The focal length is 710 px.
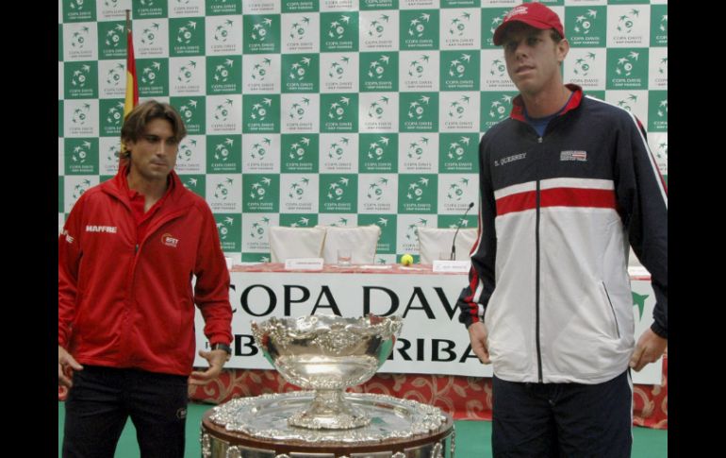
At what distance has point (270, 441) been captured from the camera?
1.22 meters

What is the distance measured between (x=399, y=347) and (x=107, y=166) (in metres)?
3.79

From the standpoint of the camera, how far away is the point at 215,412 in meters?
1.42

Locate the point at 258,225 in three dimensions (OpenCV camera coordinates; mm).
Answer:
(-884, -32, 6031)

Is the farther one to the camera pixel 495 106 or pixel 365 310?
pixel 495 106

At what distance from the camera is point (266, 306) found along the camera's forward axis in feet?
12.0

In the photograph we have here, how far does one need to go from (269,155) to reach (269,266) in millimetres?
2210

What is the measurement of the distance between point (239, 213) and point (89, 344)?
433 cm

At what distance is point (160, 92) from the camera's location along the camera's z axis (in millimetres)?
6152

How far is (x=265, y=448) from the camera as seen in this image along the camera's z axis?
1.22 m

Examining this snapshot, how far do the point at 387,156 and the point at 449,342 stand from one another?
268 cm

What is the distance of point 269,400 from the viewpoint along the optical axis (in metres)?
1.57

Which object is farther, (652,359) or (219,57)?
(219,57)

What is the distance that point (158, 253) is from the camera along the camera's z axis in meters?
1.78

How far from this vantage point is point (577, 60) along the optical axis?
5.66m

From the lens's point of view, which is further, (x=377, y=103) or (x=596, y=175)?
(x=377, y=103)

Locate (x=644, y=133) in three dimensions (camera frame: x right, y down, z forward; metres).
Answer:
(0.61, -0.20, 1.53)

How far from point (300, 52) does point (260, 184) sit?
1159mm

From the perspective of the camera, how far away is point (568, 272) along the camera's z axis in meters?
1.52

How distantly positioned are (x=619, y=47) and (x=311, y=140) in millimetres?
2579

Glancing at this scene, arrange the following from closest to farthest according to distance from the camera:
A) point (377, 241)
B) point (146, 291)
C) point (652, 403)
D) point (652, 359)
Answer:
point (652, 359) < point (146, 291) < point (652, 403) < point (377, 241)

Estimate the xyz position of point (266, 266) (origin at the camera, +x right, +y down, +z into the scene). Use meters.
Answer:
(-0.54, 0.21, 3.97)

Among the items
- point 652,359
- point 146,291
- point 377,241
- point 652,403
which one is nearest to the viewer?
point 652,359
